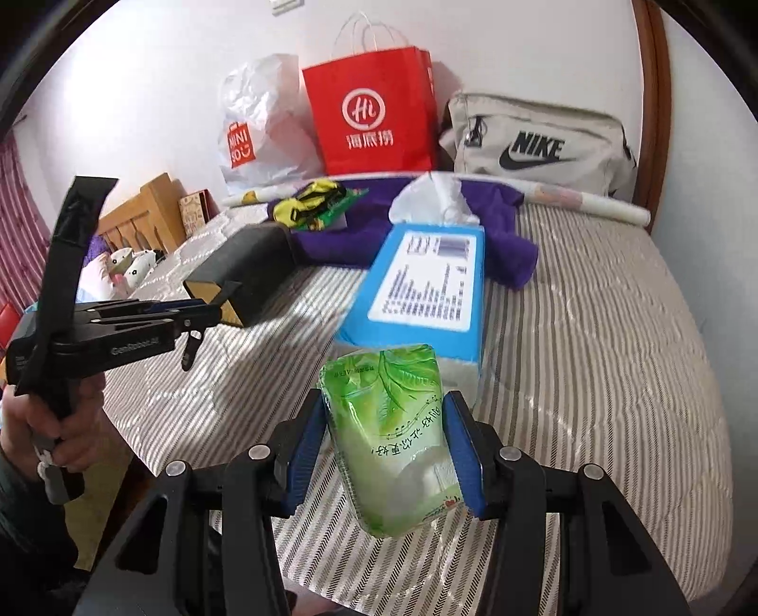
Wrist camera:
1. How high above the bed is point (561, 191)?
Its height is 0.033 meters.
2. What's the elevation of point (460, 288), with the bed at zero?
Its height is 0.061 meters.
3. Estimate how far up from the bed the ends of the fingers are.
The drop is 0.074 meters.
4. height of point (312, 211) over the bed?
It's 0.052 meters up.
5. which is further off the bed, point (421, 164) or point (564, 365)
Point (421, 164) is higher.
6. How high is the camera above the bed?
The camera is at 0.191 meters.
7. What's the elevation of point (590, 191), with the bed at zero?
Its height is 0.037 meters.
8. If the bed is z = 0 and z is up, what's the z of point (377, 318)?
Its height is 0.061 meters.
